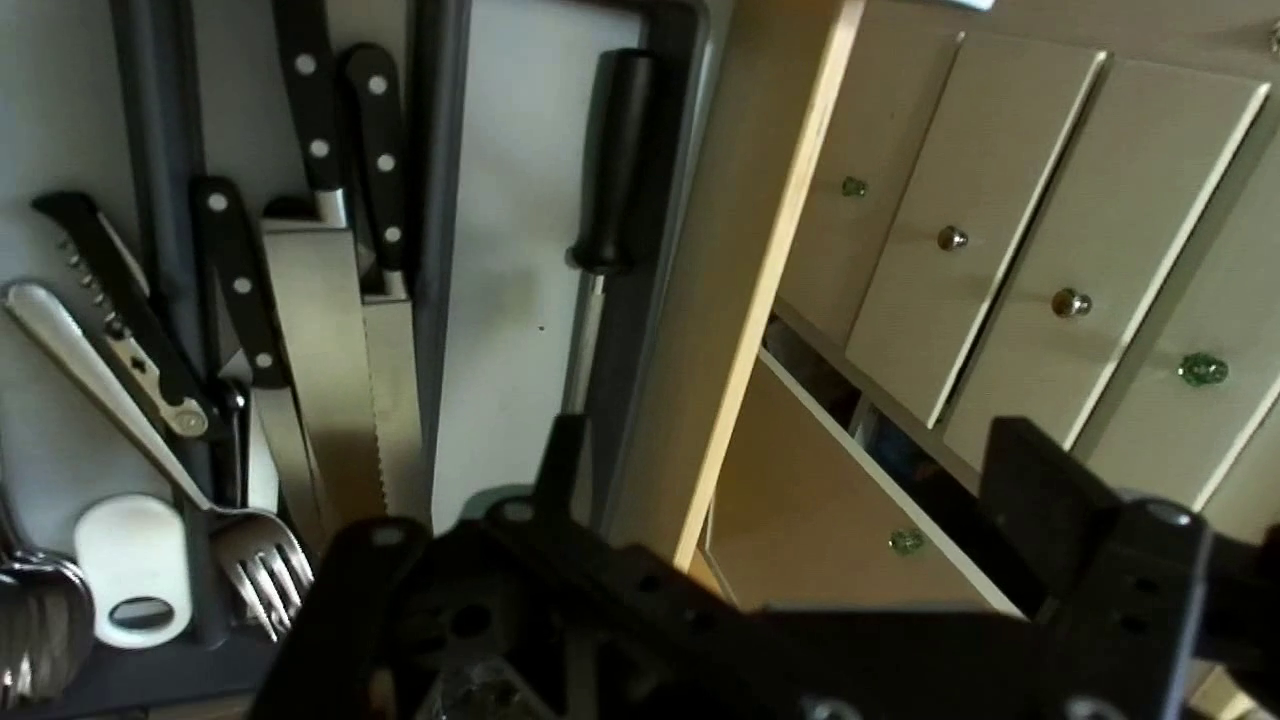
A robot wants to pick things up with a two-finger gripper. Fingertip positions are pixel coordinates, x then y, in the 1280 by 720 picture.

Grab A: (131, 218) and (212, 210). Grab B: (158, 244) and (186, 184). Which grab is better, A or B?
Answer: A

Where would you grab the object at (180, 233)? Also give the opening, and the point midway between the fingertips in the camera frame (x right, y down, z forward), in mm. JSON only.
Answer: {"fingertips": [[123, 198], [216, 204]], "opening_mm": 34, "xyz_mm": [-199, -67, 307]}

